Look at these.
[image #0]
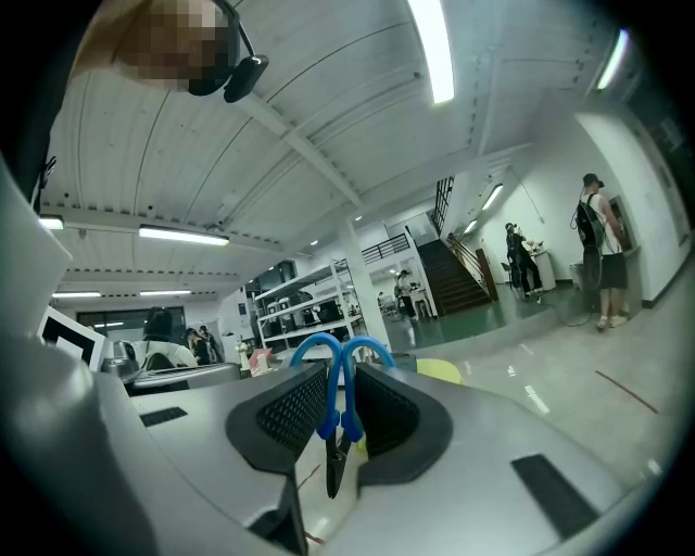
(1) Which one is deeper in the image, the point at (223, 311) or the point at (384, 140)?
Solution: point at (223, 311)
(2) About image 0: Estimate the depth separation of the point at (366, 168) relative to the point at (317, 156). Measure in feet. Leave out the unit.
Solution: 1.7
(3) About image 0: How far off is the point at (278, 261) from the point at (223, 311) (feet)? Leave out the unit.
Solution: 10.4
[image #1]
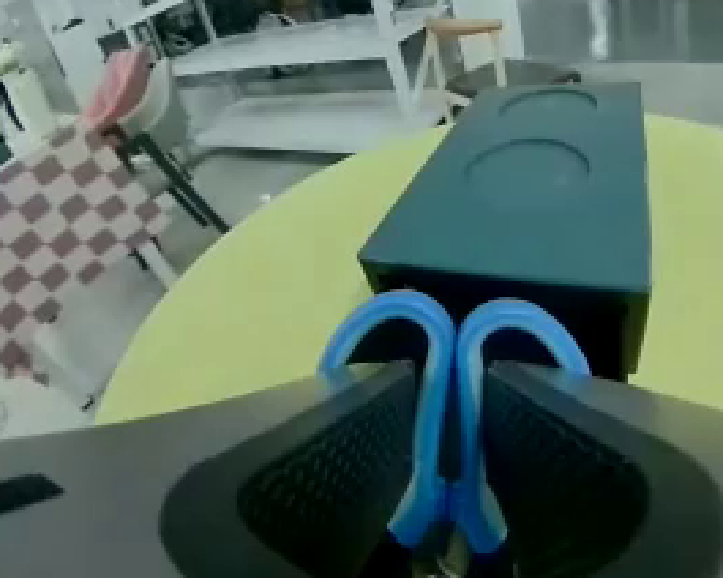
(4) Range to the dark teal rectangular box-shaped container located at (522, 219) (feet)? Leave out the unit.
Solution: 0.7
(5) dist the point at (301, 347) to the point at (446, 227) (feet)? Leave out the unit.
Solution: 0.5
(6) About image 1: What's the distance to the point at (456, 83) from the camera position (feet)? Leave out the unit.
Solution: 4.1
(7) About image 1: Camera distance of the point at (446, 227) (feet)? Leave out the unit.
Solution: 0.7
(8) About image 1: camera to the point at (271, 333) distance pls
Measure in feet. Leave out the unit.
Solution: 1.0
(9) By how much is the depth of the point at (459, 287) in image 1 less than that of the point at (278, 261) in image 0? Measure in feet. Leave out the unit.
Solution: 10.4
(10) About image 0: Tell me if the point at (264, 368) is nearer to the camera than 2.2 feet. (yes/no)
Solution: No
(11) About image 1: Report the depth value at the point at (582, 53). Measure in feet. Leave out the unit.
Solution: 4.6
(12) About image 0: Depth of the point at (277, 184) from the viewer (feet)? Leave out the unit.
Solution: 5.7
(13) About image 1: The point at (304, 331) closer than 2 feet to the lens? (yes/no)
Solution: Yes
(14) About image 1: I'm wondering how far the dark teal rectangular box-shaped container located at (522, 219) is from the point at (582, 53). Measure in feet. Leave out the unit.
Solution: 5.8
